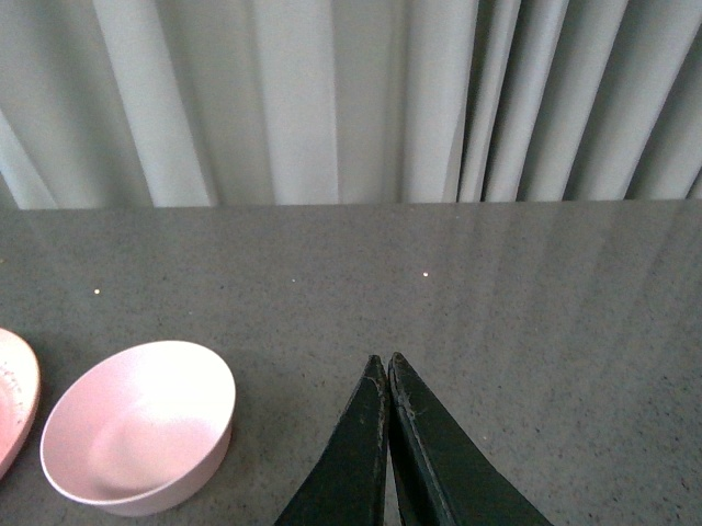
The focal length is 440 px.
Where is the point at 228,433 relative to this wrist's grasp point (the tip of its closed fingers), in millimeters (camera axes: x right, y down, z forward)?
(-90, 88, 189)

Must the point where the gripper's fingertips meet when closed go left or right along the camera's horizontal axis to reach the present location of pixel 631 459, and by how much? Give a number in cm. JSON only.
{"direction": "right", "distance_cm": 18.4}

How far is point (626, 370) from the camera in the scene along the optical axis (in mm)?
363

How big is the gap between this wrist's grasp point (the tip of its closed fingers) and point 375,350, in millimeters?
286

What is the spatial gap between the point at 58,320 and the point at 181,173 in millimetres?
248

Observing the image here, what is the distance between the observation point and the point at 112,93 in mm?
539

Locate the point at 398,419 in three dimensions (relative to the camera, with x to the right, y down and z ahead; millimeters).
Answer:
(9, 29, 83)

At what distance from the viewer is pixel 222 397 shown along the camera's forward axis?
30.9 centimetres

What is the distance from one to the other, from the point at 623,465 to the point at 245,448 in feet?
0.85

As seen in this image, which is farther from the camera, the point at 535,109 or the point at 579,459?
the point at 535,109

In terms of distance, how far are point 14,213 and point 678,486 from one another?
2.576 feet

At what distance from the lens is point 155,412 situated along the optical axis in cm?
32.5

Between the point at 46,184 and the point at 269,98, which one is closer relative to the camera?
the point at 269,98

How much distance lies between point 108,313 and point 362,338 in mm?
251

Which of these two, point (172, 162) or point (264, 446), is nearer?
point (264, 446)

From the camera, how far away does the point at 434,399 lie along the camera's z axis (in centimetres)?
8.3

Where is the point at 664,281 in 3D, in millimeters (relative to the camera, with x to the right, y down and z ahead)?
(337, 14, 467)

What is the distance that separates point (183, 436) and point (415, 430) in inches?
11.19

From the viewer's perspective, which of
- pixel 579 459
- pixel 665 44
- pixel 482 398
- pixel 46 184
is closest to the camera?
pixel 579 459

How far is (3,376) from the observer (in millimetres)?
339

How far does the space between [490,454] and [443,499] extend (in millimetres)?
272

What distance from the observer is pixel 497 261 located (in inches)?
19.66

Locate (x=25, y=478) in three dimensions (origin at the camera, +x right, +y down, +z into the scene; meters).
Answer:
(-0.216, 0.140, 0.288)

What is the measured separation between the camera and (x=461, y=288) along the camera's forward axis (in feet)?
1.50

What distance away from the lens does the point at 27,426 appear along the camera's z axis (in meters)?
0.30

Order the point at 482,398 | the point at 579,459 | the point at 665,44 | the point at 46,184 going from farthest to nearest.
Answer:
1. the point at 46,184
2. the point at 665,44
3. the point at 482,398
4. the point at 579,459

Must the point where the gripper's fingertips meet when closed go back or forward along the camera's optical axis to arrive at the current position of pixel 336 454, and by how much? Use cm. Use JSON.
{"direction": "back", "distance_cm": 3.2}
